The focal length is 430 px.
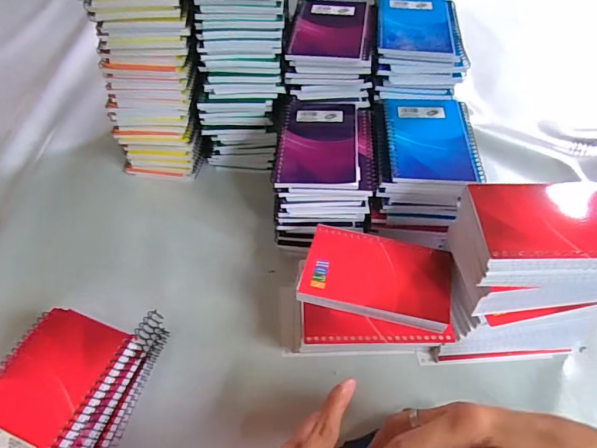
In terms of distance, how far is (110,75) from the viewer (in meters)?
0.481

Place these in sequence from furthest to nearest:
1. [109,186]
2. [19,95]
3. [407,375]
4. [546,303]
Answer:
[19,95]
[109,186]
[407,375]
[546,303]

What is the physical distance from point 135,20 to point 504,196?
38.6 centimetres

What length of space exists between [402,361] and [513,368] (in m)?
0.105

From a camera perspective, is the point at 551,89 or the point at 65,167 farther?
the point at 551,89

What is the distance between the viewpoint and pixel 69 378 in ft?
1.144

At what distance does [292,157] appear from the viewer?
44.1 centimetres

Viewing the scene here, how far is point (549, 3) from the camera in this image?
88.1cm

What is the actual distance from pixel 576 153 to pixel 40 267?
690mm

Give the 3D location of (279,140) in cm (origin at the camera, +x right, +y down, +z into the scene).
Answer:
(-2.0, -8.8, 46.2)

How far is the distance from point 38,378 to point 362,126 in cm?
38.4

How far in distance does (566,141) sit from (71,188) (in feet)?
2.226

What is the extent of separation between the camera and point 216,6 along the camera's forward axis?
16.96 inches

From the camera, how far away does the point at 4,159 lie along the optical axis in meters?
0.606

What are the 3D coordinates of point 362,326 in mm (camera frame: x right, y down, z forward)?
(55, 89, 378)

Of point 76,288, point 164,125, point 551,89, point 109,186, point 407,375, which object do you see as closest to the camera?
point 407,375

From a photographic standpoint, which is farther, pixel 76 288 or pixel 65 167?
pixel 65 167

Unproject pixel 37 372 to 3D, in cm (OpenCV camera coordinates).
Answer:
(-21.0, 12.0, 35.0)

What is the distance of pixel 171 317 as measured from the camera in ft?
1.455

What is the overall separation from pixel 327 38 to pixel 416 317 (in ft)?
1.028

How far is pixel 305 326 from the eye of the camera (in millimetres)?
385

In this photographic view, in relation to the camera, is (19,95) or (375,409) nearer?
(375,409)

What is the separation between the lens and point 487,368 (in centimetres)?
41.4
